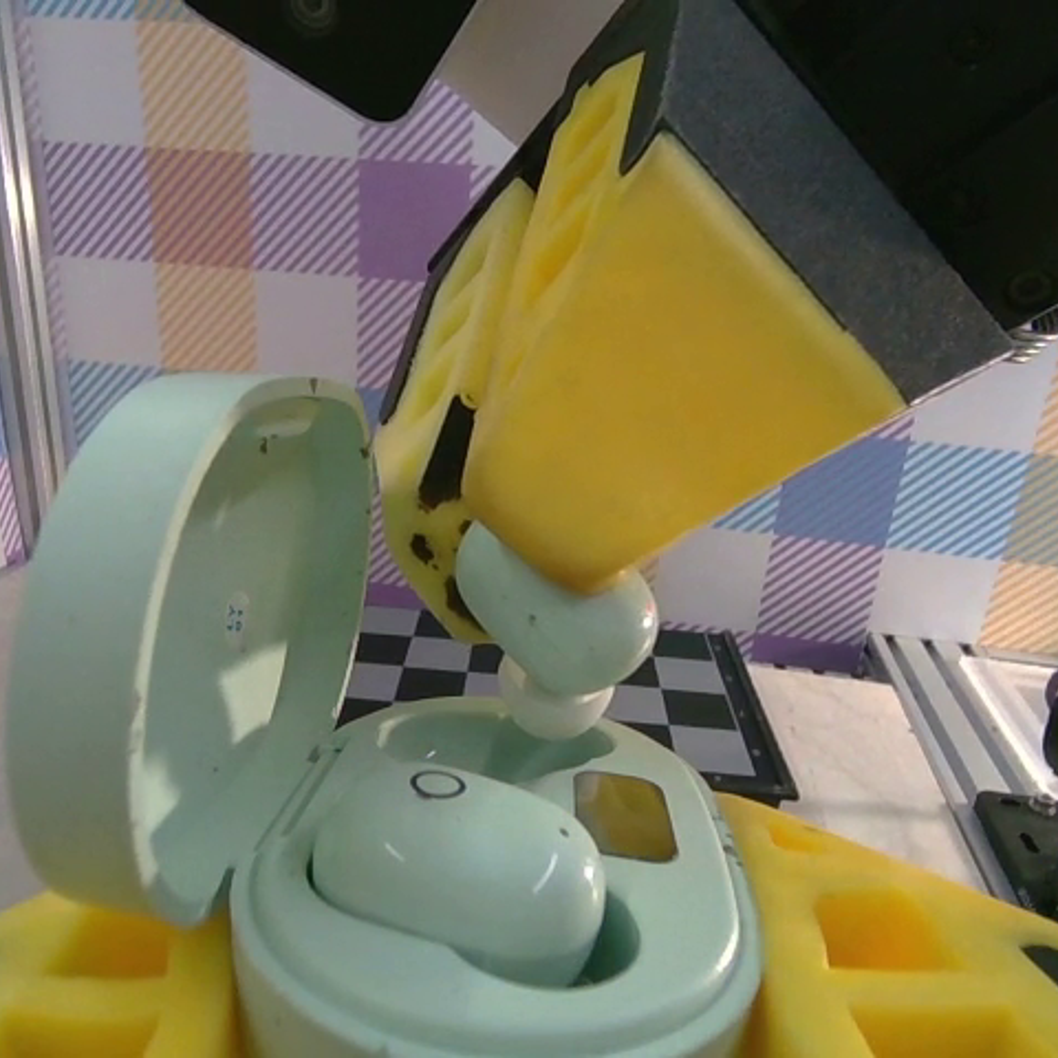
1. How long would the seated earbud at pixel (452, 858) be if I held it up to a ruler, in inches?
Around 0.8 inches long.
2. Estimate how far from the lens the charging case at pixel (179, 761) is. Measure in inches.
Around 2.7 inches.
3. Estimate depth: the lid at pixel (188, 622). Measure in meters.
Close to 0.074 meters.
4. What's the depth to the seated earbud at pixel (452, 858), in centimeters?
About 5.6 centimeters.
